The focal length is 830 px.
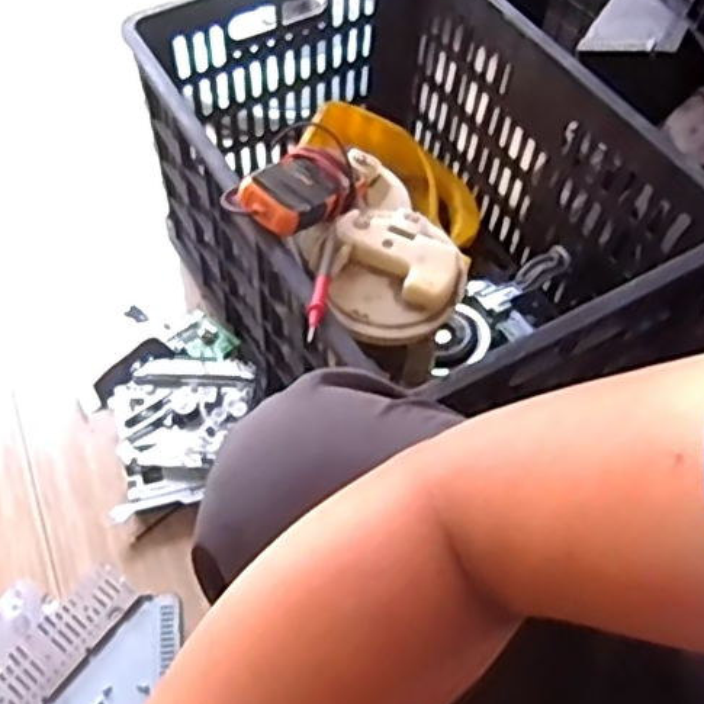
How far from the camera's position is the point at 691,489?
0.829 feet

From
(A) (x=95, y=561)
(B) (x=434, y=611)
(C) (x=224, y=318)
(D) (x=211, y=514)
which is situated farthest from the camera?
(C) (x=224, y=318)

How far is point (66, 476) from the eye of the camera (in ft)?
2.686

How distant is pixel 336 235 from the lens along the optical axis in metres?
0.636

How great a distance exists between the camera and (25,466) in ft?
2.719

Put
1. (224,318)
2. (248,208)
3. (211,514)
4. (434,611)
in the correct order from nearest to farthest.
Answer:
(434,611), (211,514), (248,208), (224,318)

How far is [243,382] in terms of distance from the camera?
0.828 metres

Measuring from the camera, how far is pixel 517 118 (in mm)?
858

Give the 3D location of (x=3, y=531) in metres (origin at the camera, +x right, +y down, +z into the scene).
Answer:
(-0.335, 0.173, 0.784)

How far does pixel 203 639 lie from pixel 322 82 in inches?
29.82

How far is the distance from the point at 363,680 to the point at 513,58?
674 millimetres

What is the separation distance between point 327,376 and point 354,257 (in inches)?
7.87

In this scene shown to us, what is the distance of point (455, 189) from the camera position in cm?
95.9

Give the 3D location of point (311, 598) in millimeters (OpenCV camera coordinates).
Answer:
(-16, 96, 328)

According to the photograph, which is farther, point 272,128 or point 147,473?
point 272,128

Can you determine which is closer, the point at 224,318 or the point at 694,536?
the point at 694,536

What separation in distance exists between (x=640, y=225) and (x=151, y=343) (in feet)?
1.647

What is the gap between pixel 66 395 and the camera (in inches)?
34.25

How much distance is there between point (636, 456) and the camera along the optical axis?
0.272 meters

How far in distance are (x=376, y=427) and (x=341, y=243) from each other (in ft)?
0.759

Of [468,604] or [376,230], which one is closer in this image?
[468,604]

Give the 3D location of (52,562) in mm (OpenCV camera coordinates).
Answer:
(-279, 196, 765)

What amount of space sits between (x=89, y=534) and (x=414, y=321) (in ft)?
1.270
